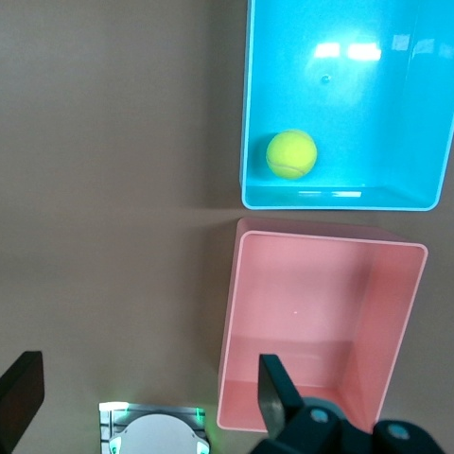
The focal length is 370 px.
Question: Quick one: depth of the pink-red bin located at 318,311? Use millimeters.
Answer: 593

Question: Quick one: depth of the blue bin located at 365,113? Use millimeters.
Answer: 501

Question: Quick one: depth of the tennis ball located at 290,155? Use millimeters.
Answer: 435

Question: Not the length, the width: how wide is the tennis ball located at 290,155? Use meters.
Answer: 0.061

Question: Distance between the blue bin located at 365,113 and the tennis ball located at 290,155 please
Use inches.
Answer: 6.2

